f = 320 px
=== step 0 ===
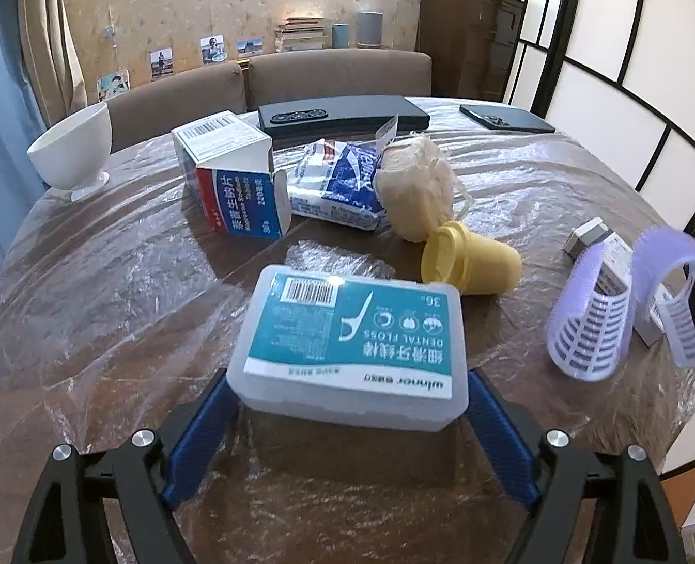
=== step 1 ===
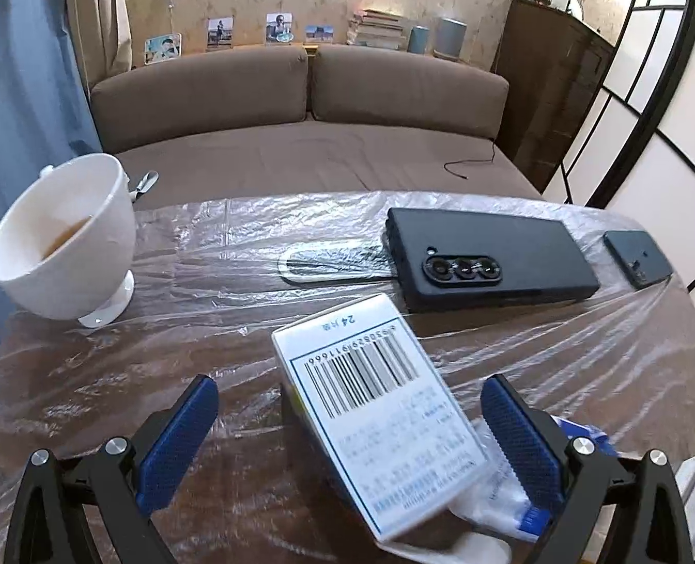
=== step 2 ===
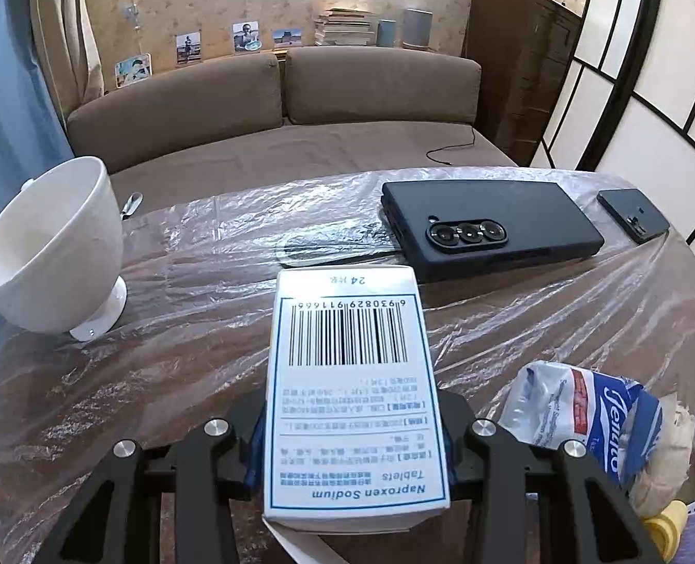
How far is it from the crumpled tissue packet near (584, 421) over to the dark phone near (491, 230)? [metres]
Around 0.112m.
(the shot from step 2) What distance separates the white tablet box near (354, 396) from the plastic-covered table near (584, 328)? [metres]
Around 0.152m.
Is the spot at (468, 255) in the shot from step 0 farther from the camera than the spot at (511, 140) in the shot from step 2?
No.
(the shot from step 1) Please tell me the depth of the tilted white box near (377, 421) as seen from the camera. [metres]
Around 0.088m.
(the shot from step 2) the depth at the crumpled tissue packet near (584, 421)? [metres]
Around 0.087m.
